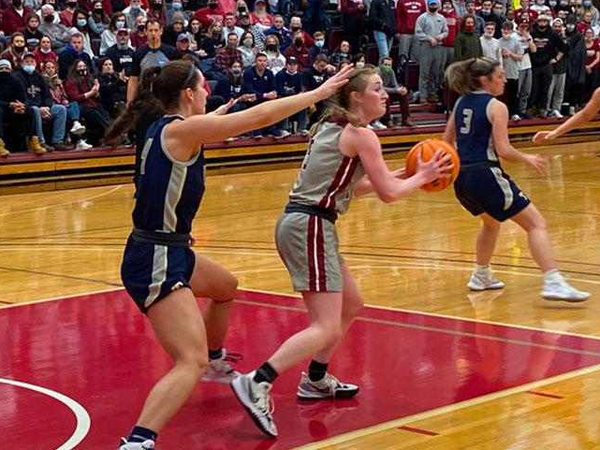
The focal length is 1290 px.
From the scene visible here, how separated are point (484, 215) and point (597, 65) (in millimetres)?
16308

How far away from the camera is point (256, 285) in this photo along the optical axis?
965 centimetres

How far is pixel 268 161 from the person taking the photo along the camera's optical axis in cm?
1915

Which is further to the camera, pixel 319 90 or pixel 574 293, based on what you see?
pixel 574 293

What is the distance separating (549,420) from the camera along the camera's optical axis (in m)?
6.00

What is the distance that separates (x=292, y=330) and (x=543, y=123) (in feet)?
53.3

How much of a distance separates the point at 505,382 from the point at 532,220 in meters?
2.44

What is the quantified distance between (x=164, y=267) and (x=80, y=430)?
1044 millimetres

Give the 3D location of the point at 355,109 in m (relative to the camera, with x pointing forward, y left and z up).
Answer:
(6.12, -0.26, 0.54)

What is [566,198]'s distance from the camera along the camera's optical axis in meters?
15.0

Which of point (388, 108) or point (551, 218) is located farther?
point (388, 108)

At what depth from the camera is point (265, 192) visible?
51.9 ft

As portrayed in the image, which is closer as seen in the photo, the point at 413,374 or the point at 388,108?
the point at 413,374

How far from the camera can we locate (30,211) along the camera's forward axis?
1404cm

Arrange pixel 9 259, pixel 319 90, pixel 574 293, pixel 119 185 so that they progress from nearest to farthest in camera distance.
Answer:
pixel 319 90 → pixel 574 293 → pixel 9 259 → pixel 119 185

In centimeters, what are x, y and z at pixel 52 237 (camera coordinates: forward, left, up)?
(1219, 234, -12)

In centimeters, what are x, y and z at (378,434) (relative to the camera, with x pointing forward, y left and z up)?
(579, -35, -93)

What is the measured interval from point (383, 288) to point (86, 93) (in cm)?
851

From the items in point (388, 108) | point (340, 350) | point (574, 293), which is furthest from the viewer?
point (388, 108)

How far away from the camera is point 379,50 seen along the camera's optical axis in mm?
21811

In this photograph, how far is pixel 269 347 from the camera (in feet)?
24.9

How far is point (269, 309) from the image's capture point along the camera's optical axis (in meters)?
8.73

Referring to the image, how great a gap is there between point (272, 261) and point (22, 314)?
8.97 feet
